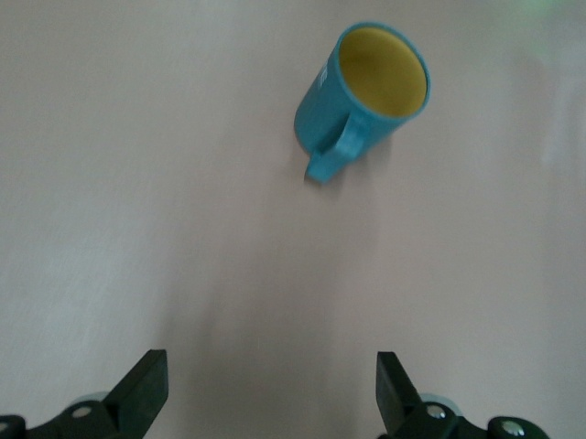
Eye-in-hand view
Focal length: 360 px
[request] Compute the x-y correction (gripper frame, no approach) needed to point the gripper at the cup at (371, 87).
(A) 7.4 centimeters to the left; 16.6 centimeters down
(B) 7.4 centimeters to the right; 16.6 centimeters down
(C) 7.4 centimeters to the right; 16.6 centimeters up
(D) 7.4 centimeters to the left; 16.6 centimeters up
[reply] C
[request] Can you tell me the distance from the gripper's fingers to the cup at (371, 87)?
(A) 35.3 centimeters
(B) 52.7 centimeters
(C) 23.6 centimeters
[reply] C
